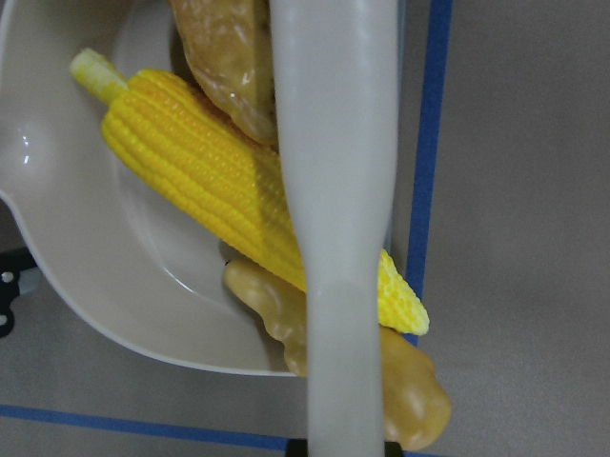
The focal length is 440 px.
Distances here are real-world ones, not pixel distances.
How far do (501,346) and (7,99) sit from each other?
273mm

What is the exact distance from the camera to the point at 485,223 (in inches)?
9.13

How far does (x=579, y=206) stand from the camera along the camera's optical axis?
0.223m

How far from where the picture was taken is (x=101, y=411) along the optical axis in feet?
0.983

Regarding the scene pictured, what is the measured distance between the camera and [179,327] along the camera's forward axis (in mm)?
237

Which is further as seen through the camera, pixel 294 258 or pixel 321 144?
pixel 294 258

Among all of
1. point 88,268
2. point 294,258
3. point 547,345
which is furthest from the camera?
point 547,345

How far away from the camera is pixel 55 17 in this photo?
19.3cm

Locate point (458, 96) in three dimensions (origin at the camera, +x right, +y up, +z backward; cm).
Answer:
(7.6, 6.5, -21.8)

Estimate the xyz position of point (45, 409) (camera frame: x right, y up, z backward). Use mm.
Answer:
(-182, -128, -306)

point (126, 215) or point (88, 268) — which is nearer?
point (88, 268)

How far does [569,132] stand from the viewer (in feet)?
0.706

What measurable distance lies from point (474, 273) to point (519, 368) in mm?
64

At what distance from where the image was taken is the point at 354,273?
0.124 meters

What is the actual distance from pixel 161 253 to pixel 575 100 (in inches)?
9.20

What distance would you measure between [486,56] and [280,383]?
0.216 meters

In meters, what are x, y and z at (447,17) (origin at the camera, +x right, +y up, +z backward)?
(0.068, 0.100, -0.210)

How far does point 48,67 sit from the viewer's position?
0.655ft

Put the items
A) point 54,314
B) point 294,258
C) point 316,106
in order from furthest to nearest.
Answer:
point 54,314 > point 294,258 > point 316,106

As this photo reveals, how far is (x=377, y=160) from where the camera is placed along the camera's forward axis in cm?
12.5

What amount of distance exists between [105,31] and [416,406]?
237 millimetres

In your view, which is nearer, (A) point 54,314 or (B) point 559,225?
(B) point 559,225

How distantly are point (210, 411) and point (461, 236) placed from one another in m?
0.193
